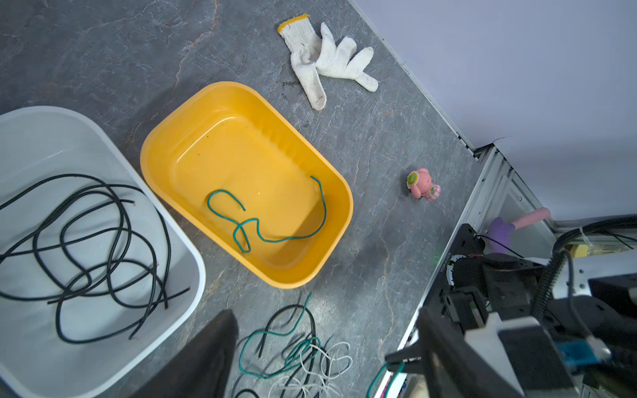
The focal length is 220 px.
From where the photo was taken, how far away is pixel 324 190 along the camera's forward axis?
362 millimetres

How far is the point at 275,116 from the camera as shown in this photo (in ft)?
0.979

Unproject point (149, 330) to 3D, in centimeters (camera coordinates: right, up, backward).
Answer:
(-19.3, -14.0, -24.9)

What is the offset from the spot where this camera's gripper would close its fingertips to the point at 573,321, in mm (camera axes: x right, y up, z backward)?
(221, -52, -102)

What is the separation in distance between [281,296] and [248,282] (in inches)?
2.04

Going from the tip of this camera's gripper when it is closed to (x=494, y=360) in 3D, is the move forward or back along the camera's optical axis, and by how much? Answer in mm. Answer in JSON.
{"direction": "forward", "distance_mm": 42}

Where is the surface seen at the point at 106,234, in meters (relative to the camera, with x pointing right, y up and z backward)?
(-0.257, -0.043, -0.265)

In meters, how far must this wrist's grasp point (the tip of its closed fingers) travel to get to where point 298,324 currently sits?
0.273

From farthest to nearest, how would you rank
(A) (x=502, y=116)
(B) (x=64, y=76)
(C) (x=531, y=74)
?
(A) (x=502, y=116), (C) (x=531, y=74), (B) (x=64, y=76)

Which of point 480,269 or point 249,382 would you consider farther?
point 480,269

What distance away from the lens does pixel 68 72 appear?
10.97 inches

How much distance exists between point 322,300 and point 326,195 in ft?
0.509

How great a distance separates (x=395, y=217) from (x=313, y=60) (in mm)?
302

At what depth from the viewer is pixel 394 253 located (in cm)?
40.8

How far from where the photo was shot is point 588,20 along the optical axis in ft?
1.086

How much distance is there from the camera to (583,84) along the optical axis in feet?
1.254

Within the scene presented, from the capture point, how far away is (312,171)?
34.5 centimetres

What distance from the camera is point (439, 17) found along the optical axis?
430mm

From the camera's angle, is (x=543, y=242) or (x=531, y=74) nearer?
(x=531, y=74)

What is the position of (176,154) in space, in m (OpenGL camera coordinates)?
(-0.192, 0.052, -0.295)

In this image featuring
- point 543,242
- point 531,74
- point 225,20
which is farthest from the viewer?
point 543,242

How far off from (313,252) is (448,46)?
0.468 m

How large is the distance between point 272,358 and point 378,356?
17.5 cm

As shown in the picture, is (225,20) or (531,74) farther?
(531,74)

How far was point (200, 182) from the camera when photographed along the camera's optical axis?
12.12 inches

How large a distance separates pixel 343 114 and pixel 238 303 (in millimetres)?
334

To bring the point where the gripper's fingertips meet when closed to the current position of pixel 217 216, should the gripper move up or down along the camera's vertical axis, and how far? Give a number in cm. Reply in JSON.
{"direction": "up", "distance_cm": 2.4}
